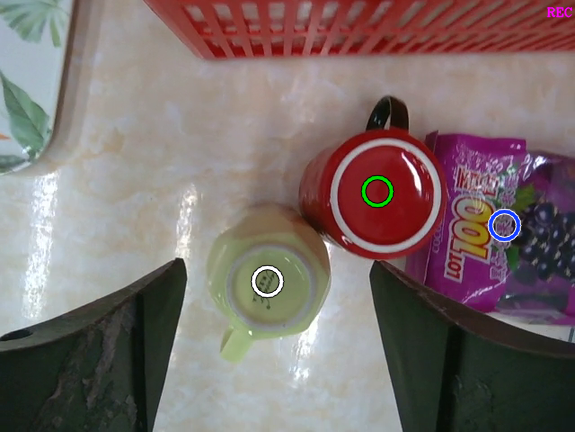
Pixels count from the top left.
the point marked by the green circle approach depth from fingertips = 70 mm
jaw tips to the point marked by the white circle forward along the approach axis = 14 mm
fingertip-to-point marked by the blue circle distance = 179 mm
